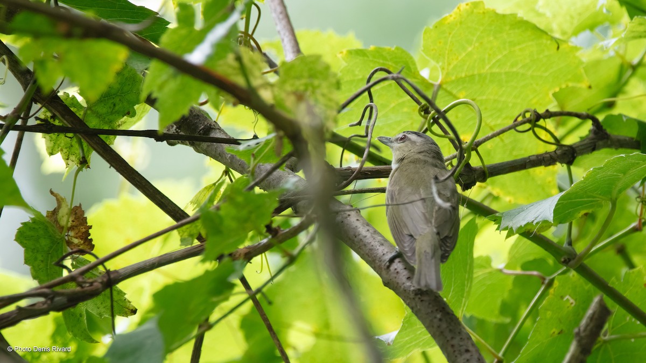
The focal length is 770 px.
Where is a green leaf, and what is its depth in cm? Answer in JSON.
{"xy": [450, 293], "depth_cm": 57.1}
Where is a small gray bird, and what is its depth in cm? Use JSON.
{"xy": [420, 206], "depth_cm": 60.0}
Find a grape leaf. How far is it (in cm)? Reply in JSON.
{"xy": [98, 115], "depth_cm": 53.1}
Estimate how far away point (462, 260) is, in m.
0.573
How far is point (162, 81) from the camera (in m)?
0.352
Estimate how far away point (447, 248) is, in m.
0.571
